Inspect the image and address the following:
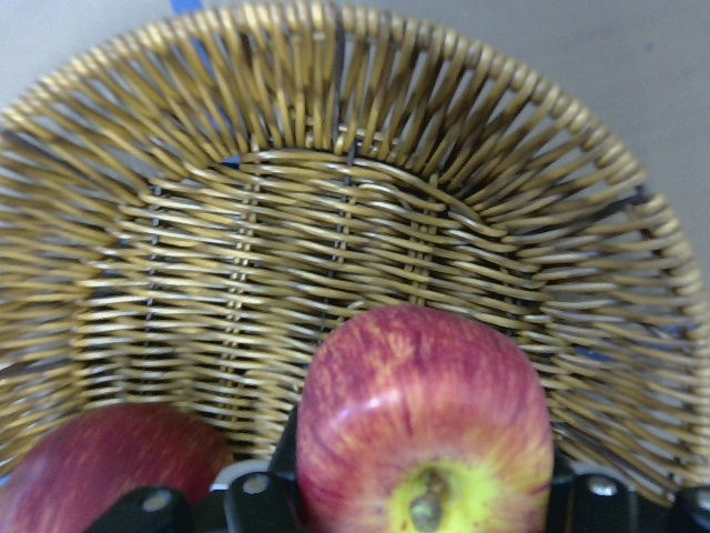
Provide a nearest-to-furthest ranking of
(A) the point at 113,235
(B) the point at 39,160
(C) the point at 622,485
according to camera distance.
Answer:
(C) the point at 622,485, (B) the point at 39,160, (A) the point at 113,235

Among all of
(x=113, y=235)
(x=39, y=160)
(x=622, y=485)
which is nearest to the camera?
(x=622, y=485)

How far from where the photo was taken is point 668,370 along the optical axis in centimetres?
16.1

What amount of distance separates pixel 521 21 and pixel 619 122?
0.152 ft

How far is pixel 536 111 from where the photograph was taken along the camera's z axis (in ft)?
0.438

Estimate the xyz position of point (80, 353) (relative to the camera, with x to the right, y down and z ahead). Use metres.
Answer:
(-0.107, 0.033, 0.195)

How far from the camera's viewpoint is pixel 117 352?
0.196m

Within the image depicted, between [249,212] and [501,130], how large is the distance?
90 mm

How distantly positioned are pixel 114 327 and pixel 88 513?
7.3 centimetres

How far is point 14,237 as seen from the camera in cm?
16.5

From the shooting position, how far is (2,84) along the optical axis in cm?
17.7

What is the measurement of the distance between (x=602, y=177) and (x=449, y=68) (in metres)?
0.051

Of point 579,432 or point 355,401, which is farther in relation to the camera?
point 579,432

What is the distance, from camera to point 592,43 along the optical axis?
0.540 feet

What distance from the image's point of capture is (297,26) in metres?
0.125

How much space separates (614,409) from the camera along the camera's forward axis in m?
0.179

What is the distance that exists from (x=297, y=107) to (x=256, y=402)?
114mm

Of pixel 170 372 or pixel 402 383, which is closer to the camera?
pixel 402 383

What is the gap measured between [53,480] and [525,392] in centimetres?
13.0

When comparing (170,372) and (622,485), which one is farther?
(170,372)

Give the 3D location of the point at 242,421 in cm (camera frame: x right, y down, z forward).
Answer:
(-4.9, 6.2, 20.7)

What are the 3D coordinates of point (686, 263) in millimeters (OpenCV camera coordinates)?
(88, -1, 141)

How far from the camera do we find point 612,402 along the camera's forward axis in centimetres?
17.9
